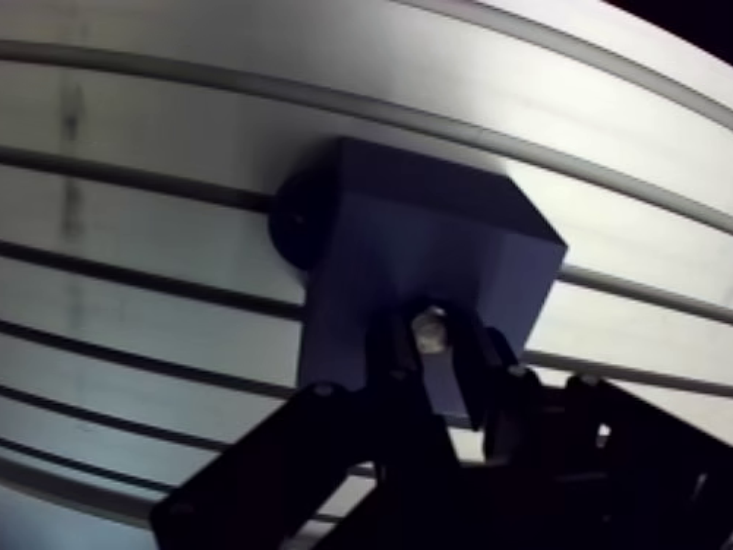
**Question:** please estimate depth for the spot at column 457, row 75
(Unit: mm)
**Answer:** In this image, the depth of the spot at column 457, row 75 is roughly 214 mm.

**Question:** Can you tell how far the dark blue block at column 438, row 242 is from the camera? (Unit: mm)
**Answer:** The dark blue block at column 438, row 242 appears at a camera distance of 170 mm.

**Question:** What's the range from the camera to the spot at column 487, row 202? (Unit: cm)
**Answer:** From the lens, the spot at column 487, row 202 is about 18.9 cm away.

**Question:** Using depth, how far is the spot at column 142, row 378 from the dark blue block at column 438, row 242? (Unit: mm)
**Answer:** The segment joining the spot at column 142, row 378 and the dark blue block at column 438, row 242 has a length of 188 mm.

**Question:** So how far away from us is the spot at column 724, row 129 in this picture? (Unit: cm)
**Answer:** The camera is separated from the spot at column 724, row 129 by 22.5 cm.

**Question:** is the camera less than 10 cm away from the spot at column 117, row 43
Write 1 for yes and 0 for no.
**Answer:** 0

